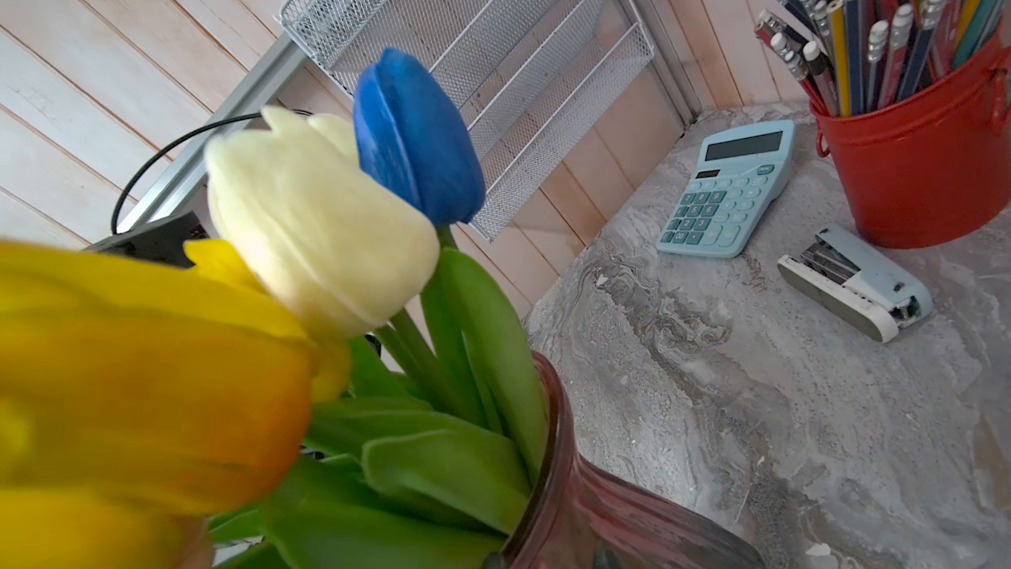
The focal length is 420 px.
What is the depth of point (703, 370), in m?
0.38
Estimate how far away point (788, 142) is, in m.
0.43
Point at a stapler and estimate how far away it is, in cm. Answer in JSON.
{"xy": [840, 270], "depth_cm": 31.5}
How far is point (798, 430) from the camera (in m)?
0.29
